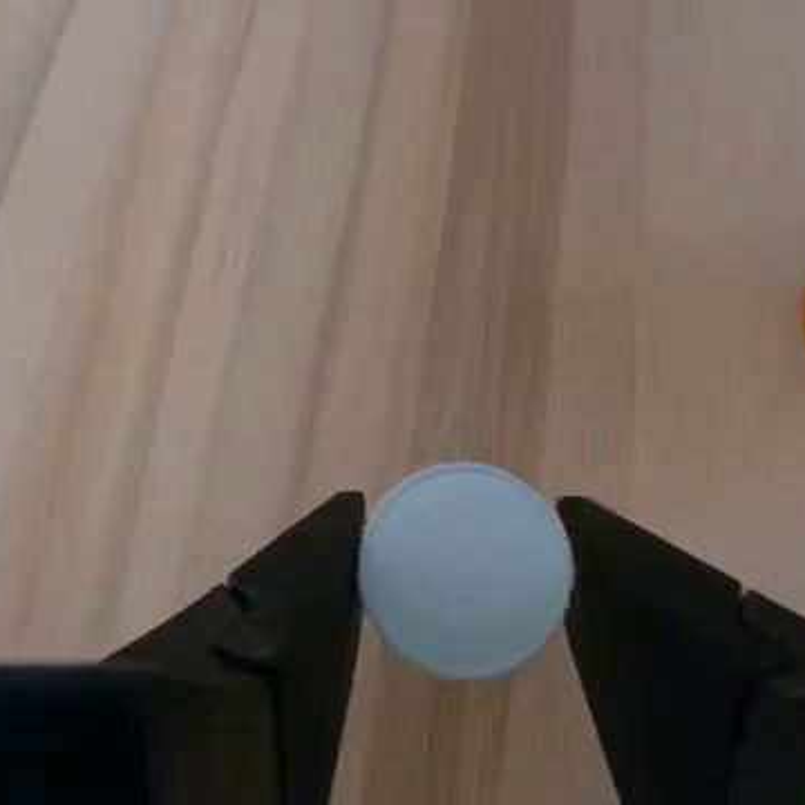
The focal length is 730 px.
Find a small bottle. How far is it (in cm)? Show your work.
Pixel: (466, 566)
Opposite edges: (377, 506), (550, 632)
Apparent size = sqrt((550 - 377)**2 + (632 - 506)**2) = 214 px
Physical size ~ 2.6 cm
Depth = focal length * physical size / apparent size = 730 * 2.6 / 214 = 8.9 cm
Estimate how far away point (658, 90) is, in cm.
18.1
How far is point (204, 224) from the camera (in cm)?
18.2
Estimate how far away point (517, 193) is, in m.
0.176
